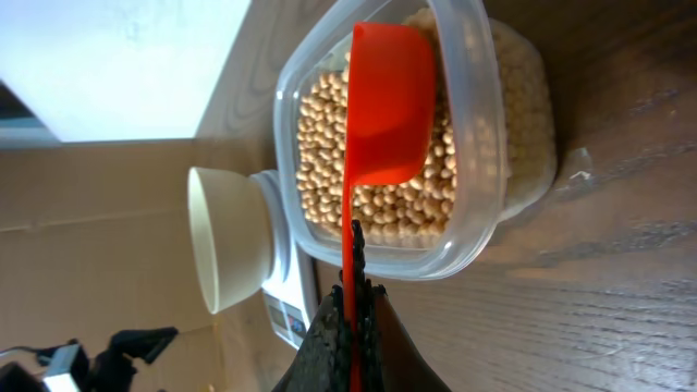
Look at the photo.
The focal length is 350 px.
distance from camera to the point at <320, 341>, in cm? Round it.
7 centimetres, roughly.

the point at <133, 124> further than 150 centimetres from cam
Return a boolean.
False

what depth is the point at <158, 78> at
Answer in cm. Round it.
I'd say 69 centimetres.

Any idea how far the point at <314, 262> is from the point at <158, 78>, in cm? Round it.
My estimate is 54 centimetres.

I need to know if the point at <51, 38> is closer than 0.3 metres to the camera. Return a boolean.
False

